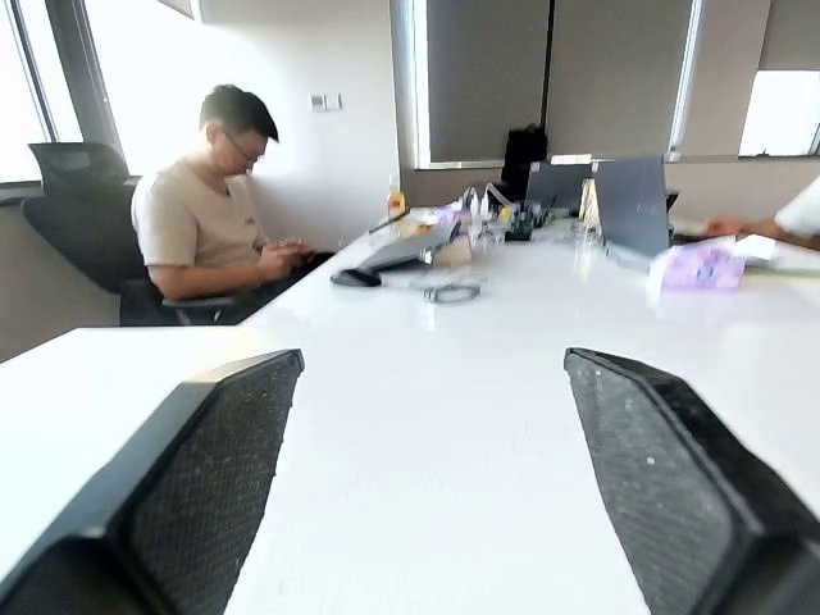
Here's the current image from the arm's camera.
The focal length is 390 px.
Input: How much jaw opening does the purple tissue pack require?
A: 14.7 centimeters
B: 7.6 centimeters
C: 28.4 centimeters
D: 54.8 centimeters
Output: B
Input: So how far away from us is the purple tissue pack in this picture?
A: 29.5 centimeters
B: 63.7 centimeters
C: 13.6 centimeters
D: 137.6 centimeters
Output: B
